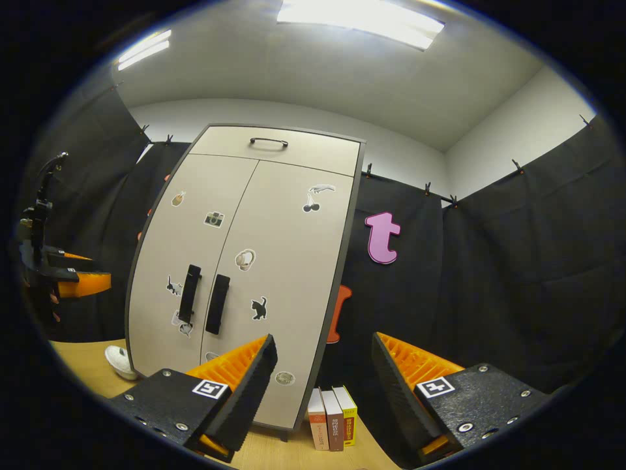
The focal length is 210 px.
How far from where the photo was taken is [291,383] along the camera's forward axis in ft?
1.156

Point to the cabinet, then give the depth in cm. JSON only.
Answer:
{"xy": [270, 248], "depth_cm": 45.1}

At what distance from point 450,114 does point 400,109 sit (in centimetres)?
63.2

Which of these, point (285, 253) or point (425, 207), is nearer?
point (285, 253)

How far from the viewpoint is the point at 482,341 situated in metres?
0.488

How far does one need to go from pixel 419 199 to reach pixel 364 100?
5.603ft

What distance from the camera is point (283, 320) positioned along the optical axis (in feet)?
1.319

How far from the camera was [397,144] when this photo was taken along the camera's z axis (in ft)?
6.587

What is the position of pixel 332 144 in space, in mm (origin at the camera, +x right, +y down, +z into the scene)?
(56, -305, 565)

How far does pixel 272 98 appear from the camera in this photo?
2017 millimetres

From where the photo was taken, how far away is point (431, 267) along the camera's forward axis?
0.953 metres

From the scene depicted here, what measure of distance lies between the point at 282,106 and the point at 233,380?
263.2 centimetres

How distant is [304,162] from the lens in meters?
0.533

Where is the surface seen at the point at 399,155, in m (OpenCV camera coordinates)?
(0.911, -0.970, 1.950)

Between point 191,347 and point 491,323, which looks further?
point 491,323

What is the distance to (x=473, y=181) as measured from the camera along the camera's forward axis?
1636 mm

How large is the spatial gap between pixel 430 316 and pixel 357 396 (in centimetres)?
61.0

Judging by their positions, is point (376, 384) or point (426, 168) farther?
point (426, 168)
